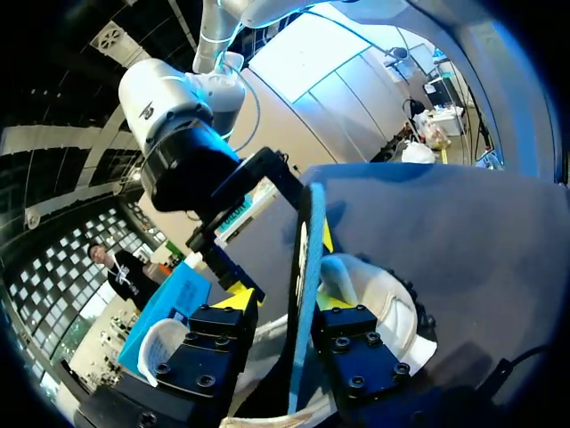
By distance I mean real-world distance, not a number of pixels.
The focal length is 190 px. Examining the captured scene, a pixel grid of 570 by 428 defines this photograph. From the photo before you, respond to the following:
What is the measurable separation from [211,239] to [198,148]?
0.342 ft

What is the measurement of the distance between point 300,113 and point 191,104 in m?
1.975

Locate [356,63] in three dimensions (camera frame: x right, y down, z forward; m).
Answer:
(0.926, -1.956, 1.645)

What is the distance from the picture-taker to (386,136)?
6.674ft

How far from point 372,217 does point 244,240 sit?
0.583 m

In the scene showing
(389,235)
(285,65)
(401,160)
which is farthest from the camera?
(401,160)

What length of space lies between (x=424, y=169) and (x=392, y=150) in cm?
223.8

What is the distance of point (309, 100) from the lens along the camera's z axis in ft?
5.851

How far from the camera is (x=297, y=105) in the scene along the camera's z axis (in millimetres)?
1787

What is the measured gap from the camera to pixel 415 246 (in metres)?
0.186

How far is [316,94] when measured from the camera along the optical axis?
1.775 m

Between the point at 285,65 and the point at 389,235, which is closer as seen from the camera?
the point at 389,235

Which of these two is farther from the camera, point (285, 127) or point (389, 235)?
point (285, 127)

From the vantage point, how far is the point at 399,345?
7.6 cm

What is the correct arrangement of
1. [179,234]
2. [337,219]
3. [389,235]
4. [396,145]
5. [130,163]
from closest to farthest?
[389,235]
[337,219]
[396,145]
[179,234]
[130,163]

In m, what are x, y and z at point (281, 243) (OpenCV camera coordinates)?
(-0.004, 0.065, 0.483)

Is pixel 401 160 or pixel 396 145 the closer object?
pixel 401 160

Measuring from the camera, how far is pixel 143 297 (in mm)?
1339

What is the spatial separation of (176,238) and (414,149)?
299.4 cm

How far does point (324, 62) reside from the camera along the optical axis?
1231 mm

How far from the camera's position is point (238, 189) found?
0.551 feet

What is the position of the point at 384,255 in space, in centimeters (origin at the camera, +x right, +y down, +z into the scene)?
(13.1, 4.8, 21.7)

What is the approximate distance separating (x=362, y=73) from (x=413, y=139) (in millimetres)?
1048
